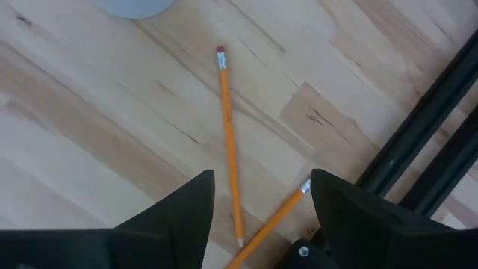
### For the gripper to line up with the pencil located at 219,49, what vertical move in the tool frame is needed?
Up by 5.1 cm

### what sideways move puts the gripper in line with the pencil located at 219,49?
Left by 3.0 cm

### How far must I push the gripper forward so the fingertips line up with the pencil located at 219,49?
13.8 cm

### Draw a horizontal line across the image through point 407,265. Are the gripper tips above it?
Yes

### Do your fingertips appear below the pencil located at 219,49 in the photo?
Yes

